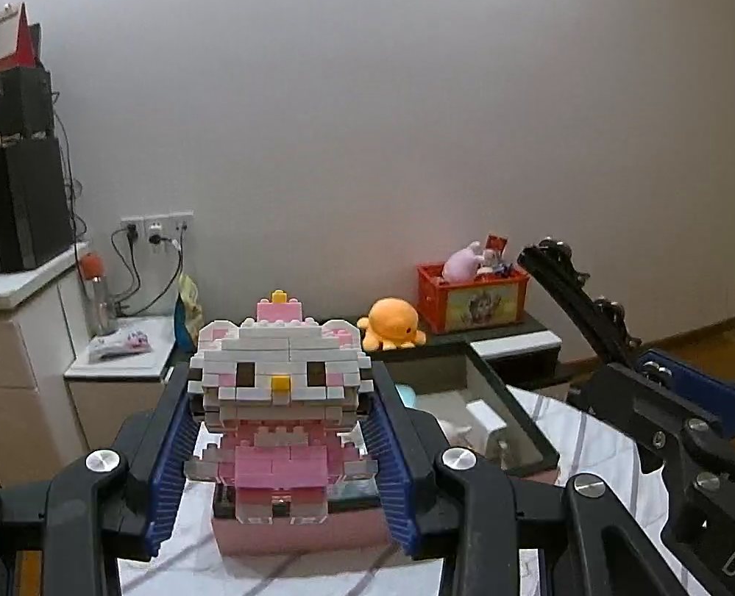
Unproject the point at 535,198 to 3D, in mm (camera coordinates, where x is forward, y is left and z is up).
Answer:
(1549, -625, 341)

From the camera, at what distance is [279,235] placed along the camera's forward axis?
4.595ft

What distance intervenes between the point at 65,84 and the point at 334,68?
0.872 meters

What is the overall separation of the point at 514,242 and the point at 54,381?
154.1cm

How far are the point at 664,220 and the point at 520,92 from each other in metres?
0.955

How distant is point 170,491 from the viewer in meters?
0.078

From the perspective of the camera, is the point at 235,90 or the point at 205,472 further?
the point at 235,90

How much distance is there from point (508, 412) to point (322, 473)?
0.380 metres

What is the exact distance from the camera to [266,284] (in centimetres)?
144.6

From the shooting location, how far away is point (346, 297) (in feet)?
4.976

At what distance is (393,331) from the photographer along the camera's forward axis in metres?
1.254

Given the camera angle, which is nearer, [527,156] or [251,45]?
[251,45]

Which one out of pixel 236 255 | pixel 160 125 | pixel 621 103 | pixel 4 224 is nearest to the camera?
pixel 4 224

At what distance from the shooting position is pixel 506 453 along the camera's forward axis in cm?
40.0

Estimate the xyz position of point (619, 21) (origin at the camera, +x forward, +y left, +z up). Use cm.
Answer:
(139.6, -110.6, 106.0)

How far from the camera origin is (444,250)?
5.034 feet

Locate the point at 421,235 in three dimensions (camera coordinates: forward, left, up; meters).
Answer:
(1.499, -0.182, 0.204)

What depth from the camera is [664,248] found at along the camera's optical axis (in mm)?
1774

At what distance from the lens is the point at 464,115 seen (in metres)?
1.397

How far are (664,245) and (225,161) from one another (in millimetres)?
1905

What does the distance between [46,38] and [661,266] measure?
8.640 ft

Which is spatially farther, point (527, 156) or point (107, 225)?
point (527, 156)

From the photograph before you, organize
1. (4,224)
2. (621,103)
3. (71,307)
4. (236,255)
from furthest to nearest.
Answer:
(621,103), (236,255), (71,307), (4,224)
